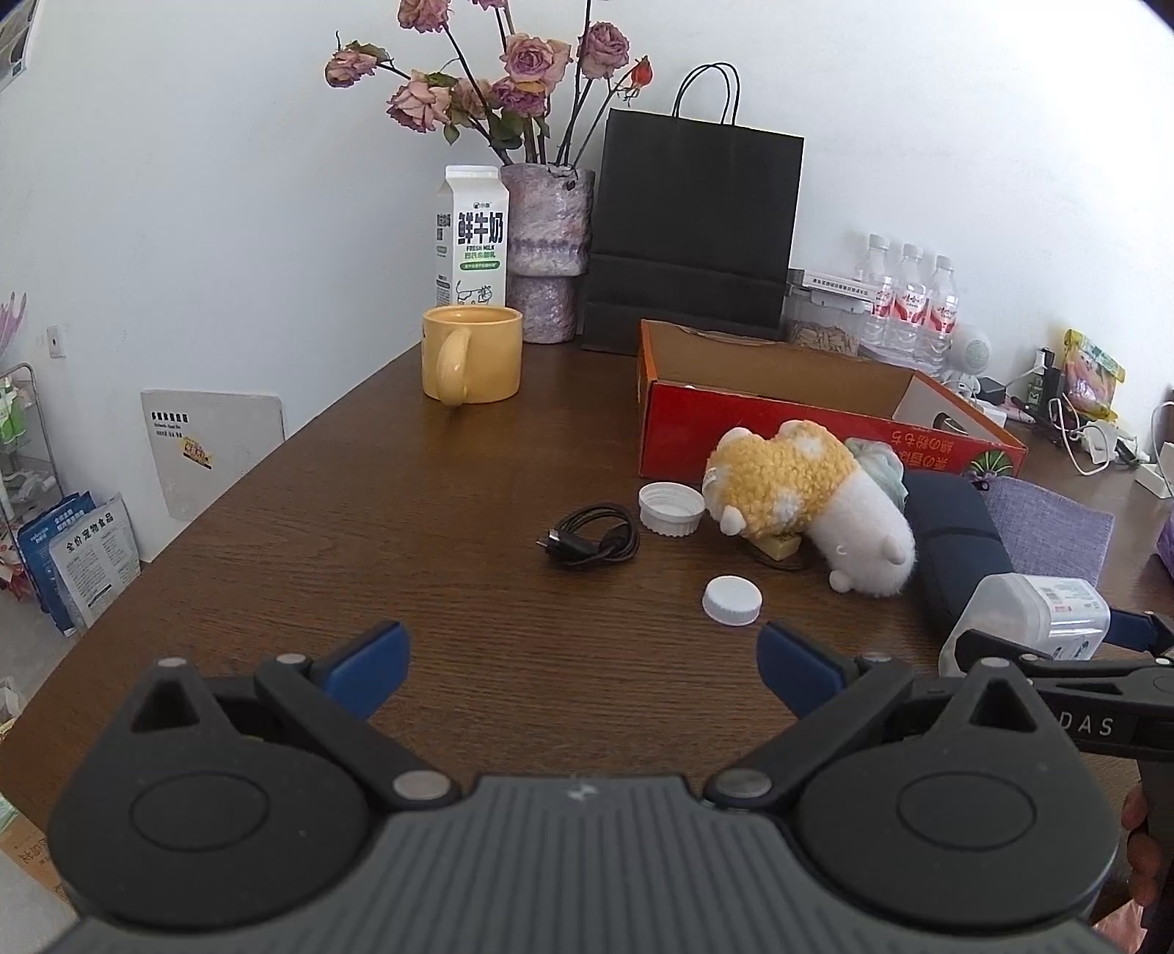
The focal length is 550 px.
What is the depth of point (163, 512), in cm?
106.4
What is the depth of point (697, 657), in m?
0.239
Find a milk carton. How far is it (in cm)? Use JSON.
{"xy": [472, 234], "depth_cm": 59.7}
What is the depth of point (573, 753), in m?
0.188
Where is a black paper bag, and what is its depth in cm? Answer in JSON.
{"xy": [690, 228], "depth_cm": 62.8}
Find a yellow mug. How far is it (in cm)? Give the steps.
Position in the image: (472, 362)
Opposite edges: (422, 355), (522, 355)
Apparent span = 522 - 422 = 100 px
Real span ≈ 9.4 cm
Distance = focal length * real span / apparent span = 550 * 9.4 / 100 = 51.7 cm
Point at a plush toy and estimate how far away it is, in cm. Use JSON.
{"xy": [800, 500], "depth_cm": 28.6}
